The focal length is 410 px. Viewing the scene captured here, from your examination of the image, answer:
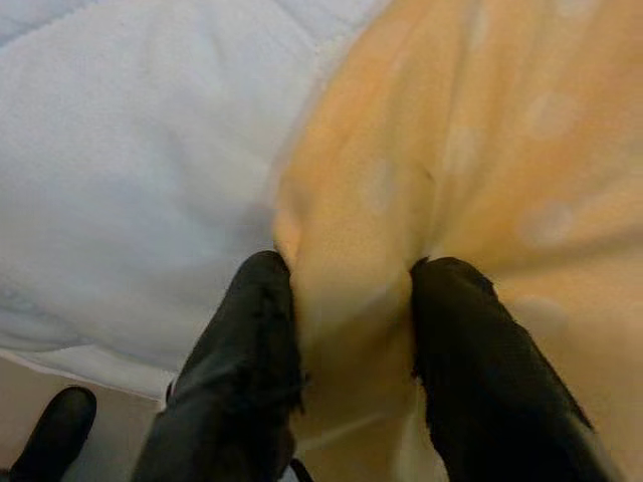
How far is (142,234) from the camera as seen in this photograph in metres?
0.104

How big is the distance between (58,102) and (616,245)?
0.436ft

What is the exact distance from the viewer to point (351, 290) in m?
0.078

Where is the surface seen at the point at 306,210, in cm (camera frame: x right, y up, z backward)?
(-0.3, 0.6, -8.6)

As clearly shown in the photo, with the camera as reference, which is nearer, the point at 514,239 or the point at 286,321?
the point at 286,321

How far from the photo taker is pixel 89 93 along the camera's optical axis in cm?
9.8

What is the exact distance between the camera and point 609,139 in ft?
0.273

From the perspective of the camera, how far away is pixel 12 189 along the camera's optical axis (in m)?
0.102

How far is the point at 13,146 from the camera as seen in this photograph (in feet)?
0.328

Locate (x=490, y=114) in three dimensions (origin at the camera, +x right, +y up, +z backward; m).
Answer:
(0.036, 0.026, -0.087)

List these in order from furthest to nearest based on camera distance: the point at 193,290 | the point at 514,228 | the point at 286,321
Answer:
the point at 193,290
the point at 514,228
the point at 286,321

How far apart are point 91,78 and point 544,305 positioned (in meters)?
0.119

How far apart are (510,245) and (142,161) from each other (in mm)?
90

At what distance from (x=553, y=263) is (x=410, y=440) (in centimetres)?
5.2

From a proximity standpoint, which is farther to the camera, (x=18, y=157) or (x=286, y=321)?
(x=18, y=157)

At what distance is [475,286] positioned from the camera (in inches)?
3.09

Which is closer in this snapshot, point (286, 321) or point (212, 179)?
point (286, 321)

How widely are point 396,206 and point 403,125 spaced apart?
0.055ft

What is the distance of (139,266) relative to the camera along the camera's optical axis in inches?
4.33

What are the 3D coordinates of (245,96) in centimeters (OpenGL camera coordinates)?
(-1.8, 3.4, -9.8)

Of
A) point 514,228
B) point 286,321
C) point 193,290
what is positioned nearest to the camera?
point 286,321

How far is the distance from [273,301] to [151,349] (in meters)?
0.080

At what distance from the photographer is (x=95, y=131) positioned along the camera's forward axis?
9.9 cm
